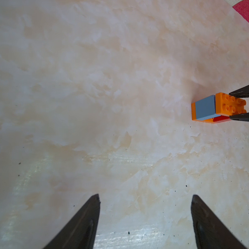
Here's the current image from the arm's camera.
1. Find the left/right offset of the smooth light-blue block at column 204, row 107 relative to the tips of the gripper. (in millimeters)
101mm right
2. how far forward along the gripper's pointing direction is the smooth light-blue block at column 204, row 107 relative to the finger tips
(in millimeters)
around 161mm
